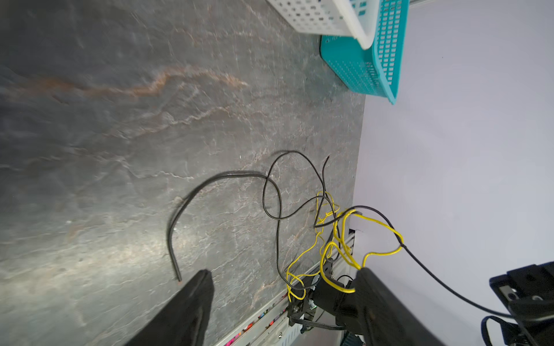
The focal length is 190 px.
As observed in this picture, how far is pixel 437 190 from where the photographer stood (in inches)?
22.76

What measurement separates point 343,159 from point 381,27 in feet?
1.05

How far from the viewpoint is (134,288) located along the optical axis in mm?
164

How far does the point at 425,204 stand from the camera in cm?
59.5

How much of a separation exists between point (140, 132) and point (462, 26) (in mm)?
806

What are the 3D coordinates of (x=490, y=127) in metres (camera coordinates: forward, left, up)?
(0.512, -0.551, 0.107)

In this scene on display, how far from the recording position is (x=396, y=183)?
25.08 inches

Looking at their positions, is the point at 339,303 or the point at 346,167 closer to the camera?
the point at 339,303

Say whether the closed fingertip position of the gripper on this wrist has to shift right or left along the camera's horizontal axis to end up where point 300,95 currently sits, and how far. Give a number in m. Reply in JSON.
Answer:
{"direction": "right", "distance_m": 0.034}

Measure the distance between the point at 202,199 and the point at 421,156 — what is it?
65.0 centimetres

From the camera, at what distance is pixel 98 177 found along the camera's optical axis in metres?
0.14

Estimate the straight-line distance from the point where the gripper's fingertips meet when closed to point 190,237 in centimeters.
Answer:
14.0

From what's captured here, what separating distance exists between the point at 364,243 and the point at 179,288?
0.67m

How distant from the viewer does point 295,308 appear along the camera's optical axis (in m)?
0.38

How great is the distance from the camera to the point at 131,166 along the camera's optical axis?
15.3 cm

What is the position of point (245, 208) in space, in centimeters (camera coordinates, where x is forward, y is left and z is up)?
(25.7, 4.6, -4.6)

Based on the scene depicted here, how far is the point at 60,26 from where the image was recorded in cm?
11.7

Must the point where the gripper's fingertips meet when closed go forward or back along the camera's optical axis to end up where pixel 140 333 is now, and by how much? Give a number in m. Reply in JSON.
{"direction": "back", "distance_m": 0.035}

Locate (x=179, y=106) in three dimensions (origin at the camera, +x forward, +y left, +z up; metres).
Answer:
(0.176, 0.091, 0.054)

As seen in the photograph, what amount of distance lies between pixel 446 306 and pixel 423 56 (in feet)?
2.30

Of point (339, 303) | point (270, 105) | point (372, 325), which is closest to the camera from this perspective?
point (372, 325)

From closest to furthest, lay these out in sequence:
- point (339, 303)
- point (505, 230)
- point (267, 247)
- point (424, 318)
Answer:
point (267, 247), point (339, 303), point (505, 230), point (424, 318)

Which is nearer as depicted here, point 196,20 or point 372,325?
point 372,325

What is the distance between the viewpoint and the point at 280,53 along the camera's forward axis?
277 millimetres

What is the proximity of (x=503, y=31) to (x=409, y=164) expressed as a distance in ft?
1.23

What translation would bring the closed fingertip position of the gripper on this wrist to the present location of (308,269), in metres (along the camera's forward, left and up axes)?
(0.337, -0.063, -0.154)
